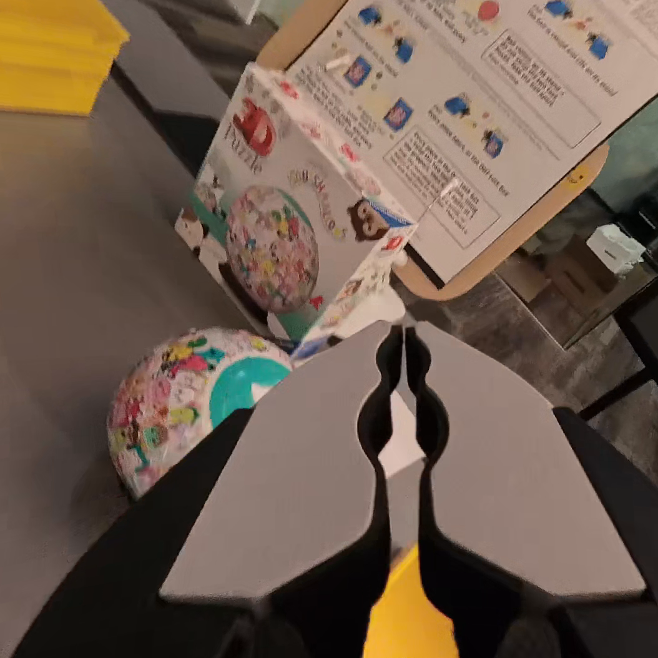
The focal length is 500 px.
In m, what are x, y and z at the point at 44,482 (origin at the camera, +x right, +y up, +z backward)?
(-0.175, -0.099, -0.350)

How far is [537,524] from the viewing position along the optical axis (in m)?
0.068

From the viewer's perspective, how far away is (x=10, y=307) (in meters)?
0.421

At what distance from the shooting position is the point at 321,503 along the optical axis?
0.252 feet

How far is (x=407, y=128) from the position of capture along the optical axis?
503 mm

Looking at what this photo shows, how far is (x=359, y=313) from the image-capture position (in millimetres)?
638

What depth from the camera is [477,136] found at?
0.473 m

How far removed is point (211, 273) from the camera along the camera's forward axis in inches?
21.67

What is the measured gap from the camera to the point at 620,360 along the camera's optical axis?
122.22 inches

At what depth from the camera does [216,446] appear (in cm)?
9.1

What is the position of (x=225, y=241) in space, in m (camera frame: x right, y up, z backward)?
(-0.093, 0.085, -0.525)
